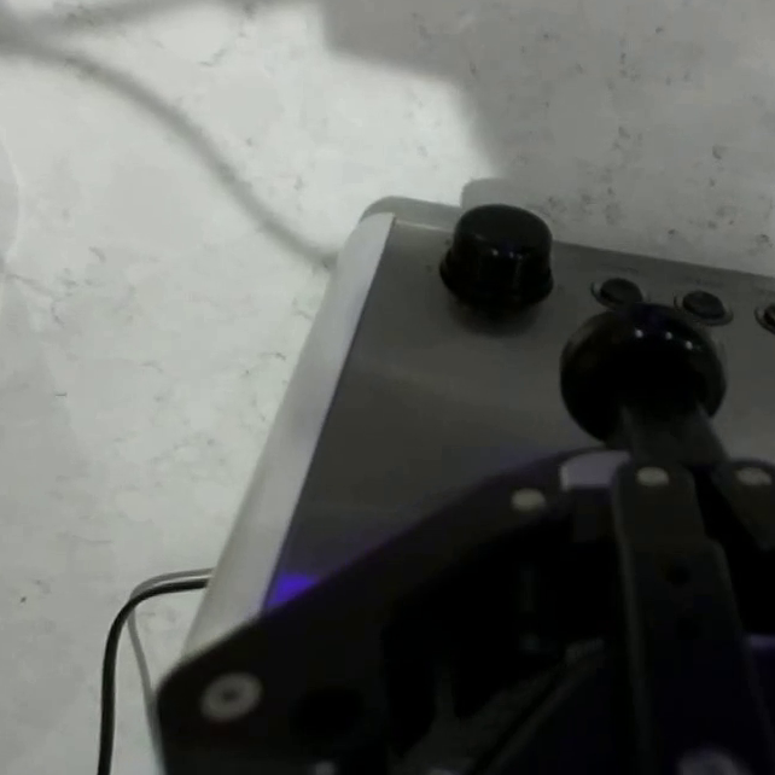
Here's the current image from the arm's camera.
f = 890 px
Looking at this photo, what's the depth of the black dial? Give it in millimetres. A rough figure will do. Use a full sentence.

The black dial lies at roughly 219 mm from the camera.

Judging by the image, how wide do you think the black dial is? Give it in millimetres. A rough figure will do. Use a full sentence.

A grasp on the black dial requires a jaw opening of about 28 mm.

If I drew a straight line from the black dial at (x=499, y=257) to the black round press handle at (x=644, y=369), how long would it be? Give it in millimetres. A rough figure will do. Use a full sentence.

distance from the black dial to the black round press handle is roughly 64 mm

